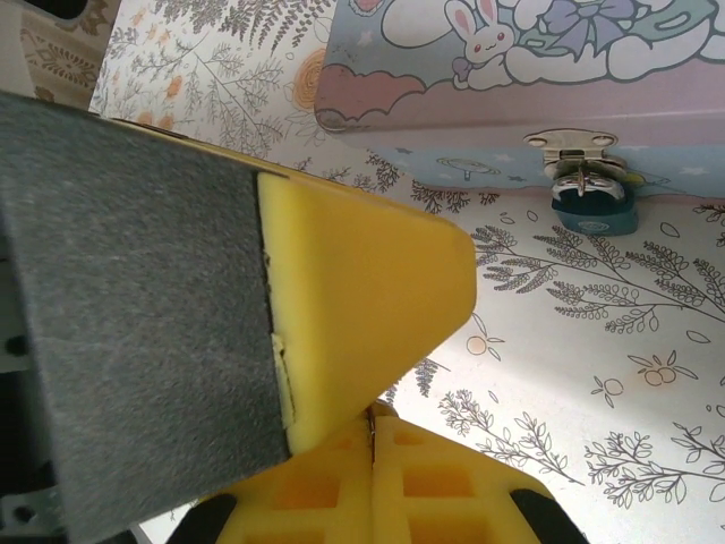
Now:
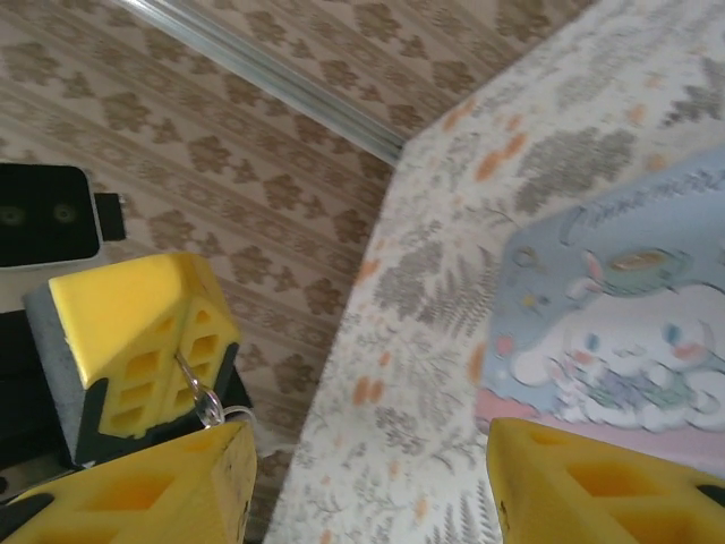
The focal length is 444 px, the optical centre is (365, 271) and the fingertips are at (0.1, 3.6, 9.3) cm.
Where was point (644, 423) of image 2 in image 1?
[610, 69]
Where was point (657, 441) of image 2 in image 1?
[630, 93]
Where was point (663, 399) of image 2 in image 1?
[652, 25]
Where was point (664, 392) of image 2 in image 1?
[657, 14]
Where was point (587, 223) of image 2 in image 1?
out of view
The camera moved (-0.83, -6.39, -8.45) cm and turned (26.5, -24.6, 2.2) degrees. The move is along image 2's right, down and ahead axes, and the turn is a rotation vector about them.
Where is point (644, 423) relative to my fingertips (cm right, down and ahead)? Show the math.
Match in image 1: (610, 69)
Lens distortion: small
Corrected for the turn = (610, 69) rotated by (-26.5, 24.6, -2.2) degrees = (892, 240)
Disparity in x = 892 - 644 = 248 px
Pixels from centre = 892 - 365 = 527 px
Depth = (focal length × move right - pixels from centre × move ahead) / disparity = (444 × (-0.83) - 527 × (-8.45)) / 248 = (-368.52 - (-4453.15)) / 248 = 4084.63 / 248 = 16.5 cm
Right of the camera = (x - centre x) × depth / focal length = (644 - 365) × 16.5 / 444 = 10.4 cm
Down from the camera = (y - centre y) × depth / focal length = (423 - 271) × 16.5 / 444 = 5.6 cm
From the fingertips = (right, down, depth) - fingertips = (10.4, 5.6, 16.5) - (0.1, 3.6, 9.3) = (10.3, 2.0, 7.2) cm
Between the fingers? no
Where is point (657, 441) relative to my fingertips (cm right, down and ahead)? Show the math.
Match in image 1: (630, 93)
Lens distortion: small
Corrected for the turn = (630, 93) rotated by (-26.5, 24.6, -2.2) degrees = (944, 263)
Disparity in x = 944 - 657 = 287 px
Pixels from centre = 944 - 365 = 579 px
Depth = (focal length × move right - pixels from centre × move ahead) / disparity = (444 × (-0.83) - 579 × (-8.45)) / 287 = (-368.52 - (-4892.55)) / 287 = 4524.03 / 287 = 15.8 cm
Right of the camera ≈ 10.6 cm
Down from the camera ≈ 6.1 cm
From the fingertips = (right, down, depth) - fingertips = (10.6, 6.1, 15.8) - (0.1, 3.6, 9.3) = (10.5, 2.5, 6.5) cm
Between the fingers? no
